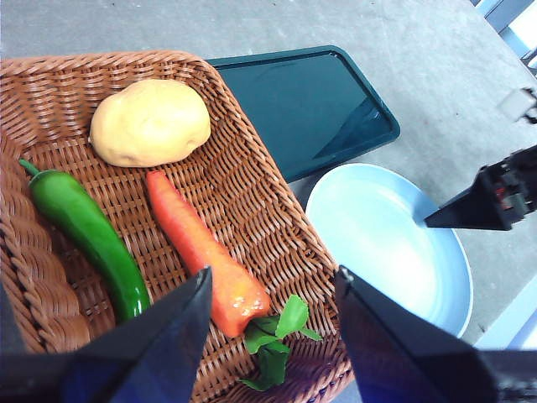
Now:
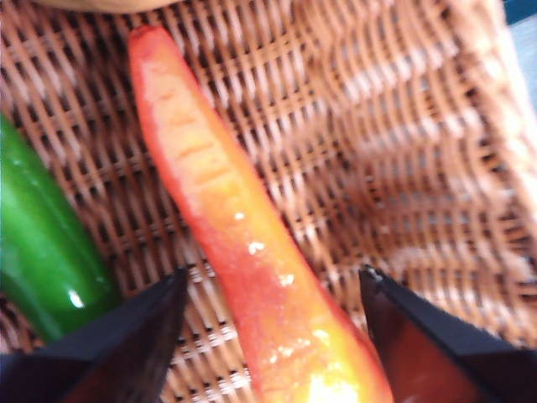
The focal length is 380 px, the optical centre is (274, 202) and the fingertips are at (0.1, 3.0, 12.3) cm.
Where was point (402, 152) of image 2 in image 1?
[254, 214]
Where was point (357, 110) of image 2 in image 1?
[235, 203]
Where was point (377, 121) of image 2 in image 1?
[243, 205]
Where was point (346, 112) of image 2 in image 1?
[231, 205]
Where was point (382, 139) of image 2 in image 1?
[247, 212]
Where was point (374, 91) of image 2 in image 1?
[240, 194]
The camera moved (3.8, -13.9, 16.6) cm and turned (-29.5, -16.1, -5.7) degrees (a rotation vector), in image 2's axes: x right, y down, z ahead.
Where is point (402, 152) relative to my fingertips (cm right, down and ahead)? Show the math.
In image 1: (254, 214)
Lens distortion: small
Corrected for the turn = (254, 214) rotated by (29.5, 16.1, 5.7) degrees = (379, 2)
Parallax in y = 2 - 152 = -150 px
Pixels from centre = 2 - 202 = -200 px
Depth = (focal length * move down - pixels from centre * move ahead) / parallax = (380 * (-13.9) - (-200) * 16.6) / (-150) = (-5282 - (-3320)) / (-150) = -1962 / (-150) = 13.1 cm
Right of the camera = (x - centre x) * depth / focal length = (402 - 274) * 13.1 / 380 = 4.4 cm
Down from the camera = (y - centre y) * depth / focal length = (152 - 202) * 13.1 / 380 = -1.7 cm
Offset = (right, down, depth) - fingertips = (4.4, -1.7, 13.1) - (0.1, 3.0, 12.3) = (4.3, -4.7, 0.8) cm
Between the fingers? no
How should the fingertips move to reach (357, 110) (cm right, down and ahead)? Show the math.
In image 1: (235, 203)
Lens distortion: small
Corrected for the turn = (235, 203) rotated by (29.5, 16.1, 5.7) degrees = (359, -13)
Parallax in y = -13 - 110 = -123 px
Pixels from centre = -13 - 202 = -215 px
Depth = (focal length * move down - pixels from centre * move ahead) / parallax = (380 * (-13.9) - (-215) * 16.6) / (-123) = (-5282 - (-3569)) / (-123) = -1713 / (-123) = 13.9 cm
Right of the camera = (x - centre x) * depth / focal length = (357 - 274) * 13.9 / 380 = 3.0 cm
Down from the camera = (y - centre y) * depth / focal length = (110 - 202) * 13.9 / 380 = -3.4 cm
Offset = (right, down, depth) - fingertips = (3.0, -3.4, 13.9) - (0.1, 3.0, 12.3) = (2.9, -6.4, 1.6) cm
Between the fingers? no
